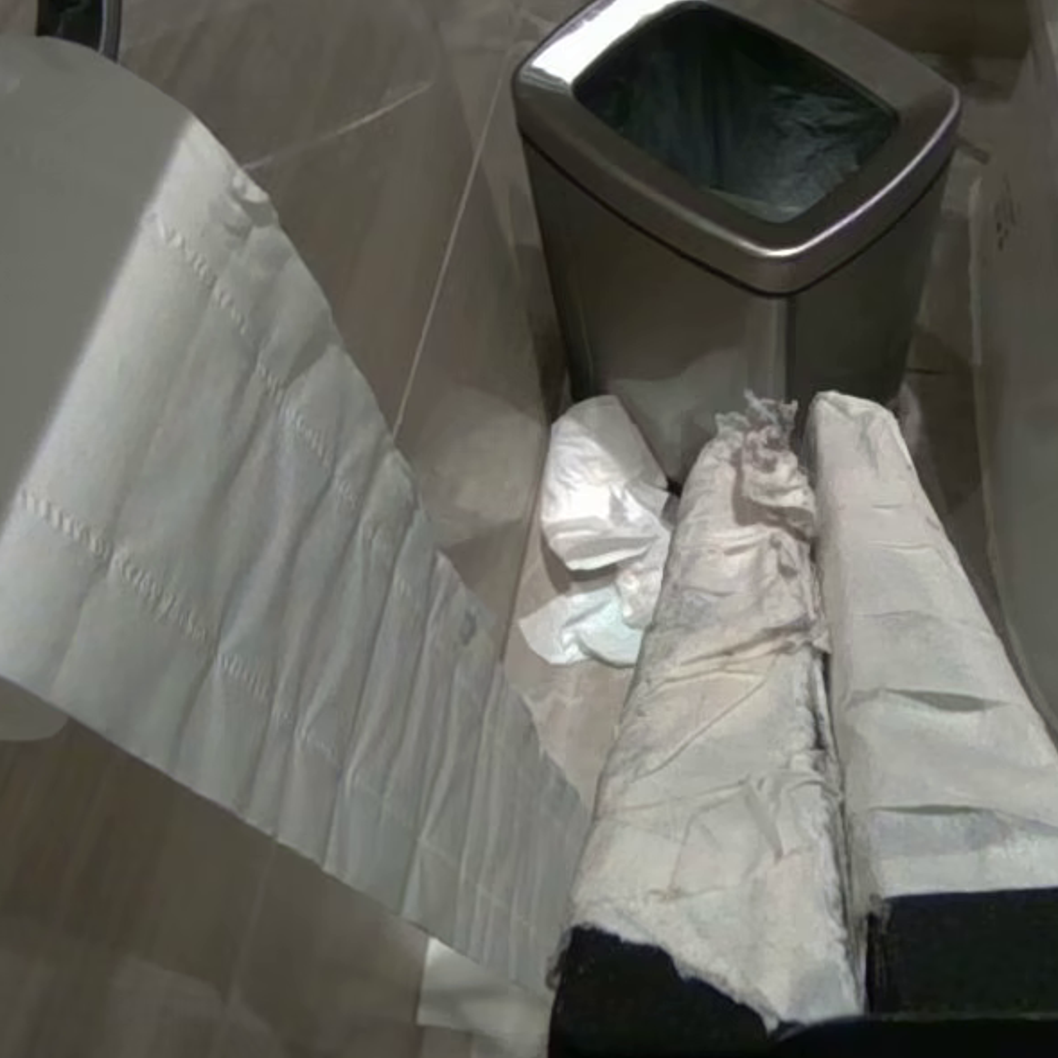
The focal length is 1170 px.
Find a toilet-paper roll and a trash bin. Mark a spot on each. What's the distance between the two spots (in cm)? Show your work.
Toilet-paper roll: at (38, 471), depth ≈ 17.8 cm
Trash bin: at (731, 124), depth ≈ 76.1 cm
Gap across the image ≈ 27.4 cm
Depth gap = 76.1 - 17.8 = 58.3 cm
Distance = sqrt(gap across the image^2 + depth gap^2) = sqrt(27.4^2 + 58.3^2) = 64.4 cm
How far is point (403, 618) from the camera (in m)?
0.316
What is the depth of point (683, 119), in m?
0.753
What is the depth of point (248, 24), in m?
0.398
